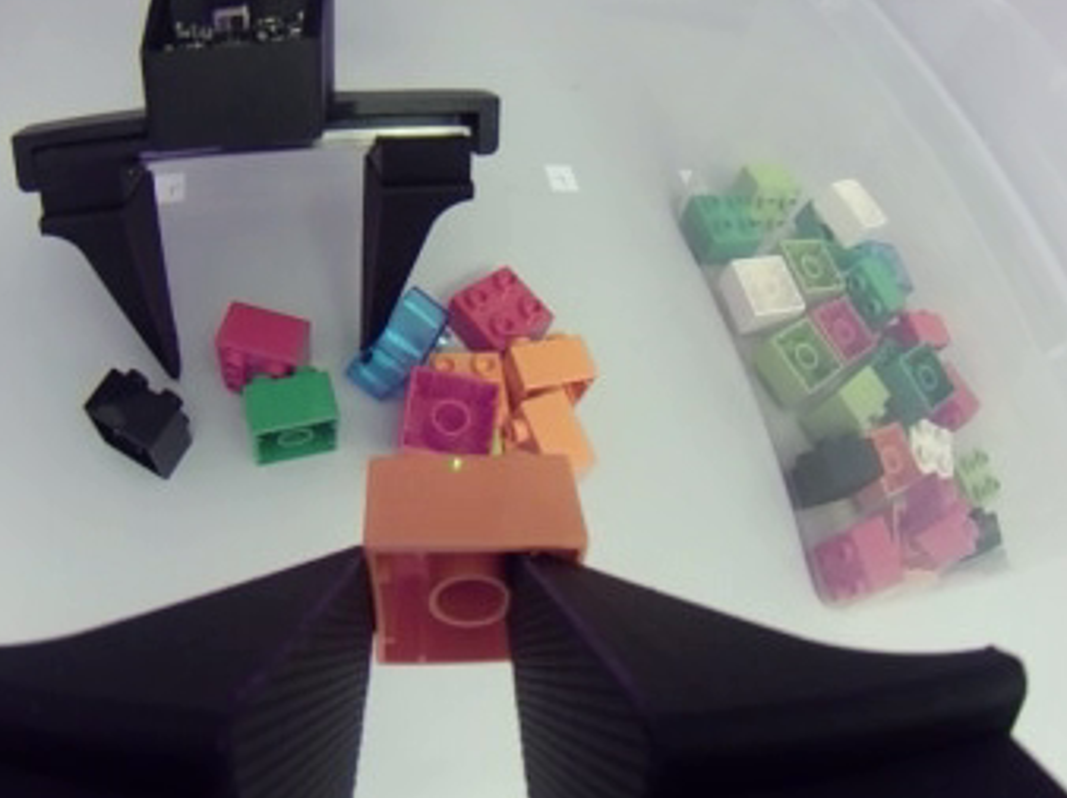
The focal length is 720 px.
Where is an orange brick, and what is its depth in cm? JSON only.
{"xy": [547, 361], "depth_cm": 27.1}
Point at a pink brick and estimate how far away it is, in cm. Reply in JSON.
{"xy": [456, 399], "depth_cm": 24.9}
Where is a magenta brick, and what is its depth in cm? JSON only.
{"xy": [266, 335], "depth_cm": 25.5}
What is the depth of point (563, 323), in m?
0.320
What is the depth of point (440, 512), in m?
0.096
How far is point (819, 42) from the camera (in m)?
0.223
